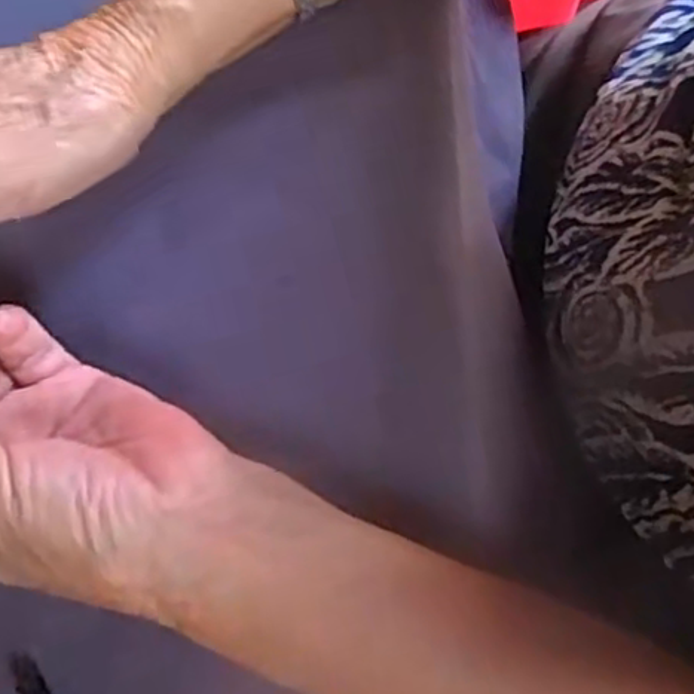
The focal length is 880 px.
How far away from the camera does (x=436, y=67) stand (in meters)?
0.35

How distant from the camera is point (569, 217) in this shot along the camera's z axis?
1.234 feet

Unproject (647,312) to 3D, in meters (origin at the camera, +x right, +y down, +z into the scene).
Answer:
(0.116, -0.013, 0.328)

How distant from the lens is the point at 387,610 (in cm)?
28.8

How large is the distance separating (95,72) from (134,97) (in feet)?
0.04

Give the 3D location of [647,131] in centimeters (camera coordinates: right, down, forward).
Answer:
(12.2, -8.7, 33.8)

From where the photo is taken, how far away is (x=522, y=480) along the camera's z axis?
1.097 feet

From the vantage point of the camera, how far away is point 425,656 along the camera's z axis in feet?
0.94

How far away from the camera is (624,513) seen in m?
0.38

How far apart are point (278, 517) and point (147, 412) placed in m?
0.06

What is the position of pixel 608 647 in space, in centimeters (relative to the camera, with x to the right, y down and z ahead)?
(8.6, 9.6, 29.3)

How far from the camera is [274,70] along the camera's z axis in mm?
347

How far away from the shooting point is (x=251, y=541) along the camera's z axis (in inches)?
11.67

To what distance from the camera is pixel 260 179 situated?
13.58 inches

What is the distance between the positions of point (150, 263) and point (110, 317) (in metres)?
0.03
